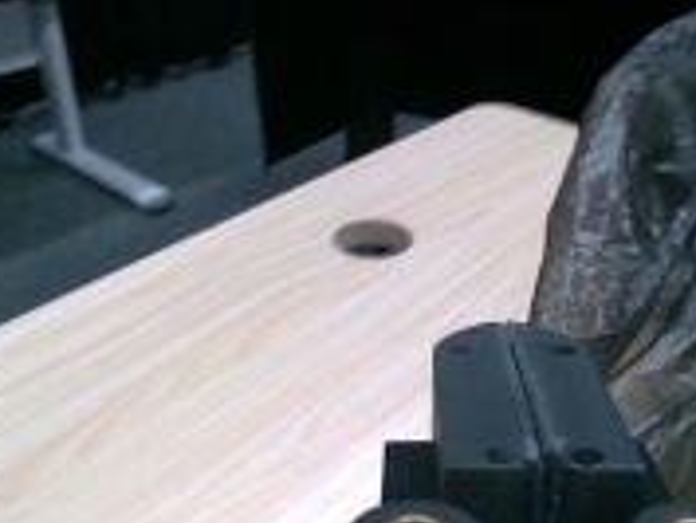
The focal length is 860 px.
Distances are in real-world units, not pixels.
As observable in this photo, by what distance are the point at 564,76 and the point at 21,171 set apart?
4.411 feet

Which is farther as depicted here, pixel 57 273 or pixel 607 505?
pixel 57 273

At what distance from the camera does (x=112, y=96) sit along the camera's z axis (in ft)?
8.48

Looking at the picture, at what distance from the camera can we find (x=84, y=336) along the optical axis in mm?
458

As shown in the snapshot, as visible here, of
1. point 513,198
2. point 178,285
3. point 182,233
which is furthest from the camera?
point 182,233

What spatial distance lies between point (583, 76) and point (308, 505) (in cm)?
129.2

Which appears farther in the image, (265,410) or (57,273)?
(57,273)

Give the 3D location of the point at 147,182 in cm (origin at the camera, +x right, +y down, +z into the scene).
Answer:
(-45.1, -17.5, 202.4)

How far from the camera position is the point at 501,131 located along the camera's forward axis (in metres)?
0.69

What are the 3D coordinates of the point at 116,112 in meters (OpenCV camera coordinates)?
(-0.638, -0.410, 2.495)

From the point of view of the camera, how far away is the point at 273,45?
162.4 cm

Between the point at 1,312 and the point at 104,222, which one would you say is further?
the point at 104,222

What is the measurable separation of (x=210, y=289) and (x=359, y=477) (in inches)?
6.82

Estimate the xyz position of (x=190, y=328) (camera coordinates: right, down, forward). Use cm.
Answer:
(-8.3, 3.6, 46.4)

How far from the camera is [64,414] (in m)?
0.41

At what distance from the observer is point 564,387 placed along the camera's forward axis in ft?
0.31

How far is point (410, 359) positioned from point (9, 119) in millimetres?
2252

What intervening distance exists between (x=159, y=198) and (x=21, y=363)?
156.1cm

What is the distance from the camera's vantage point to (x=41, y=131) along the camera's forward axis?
7.779ft

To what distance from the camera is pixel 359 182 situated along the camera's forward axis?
0.61 meters

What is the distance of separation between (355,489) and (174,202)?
172.3cm

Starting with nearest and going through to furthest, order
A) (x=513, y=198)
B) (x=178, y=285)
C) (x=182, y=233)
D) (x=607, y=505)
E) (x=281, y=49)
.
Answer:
(x=607, y=505) → (x=178, y=285) → (x=513, y=198) → (x=281, y=49) → (x=182, y=233)

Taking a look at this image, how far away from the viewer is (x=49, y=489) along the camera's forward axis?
0.36m
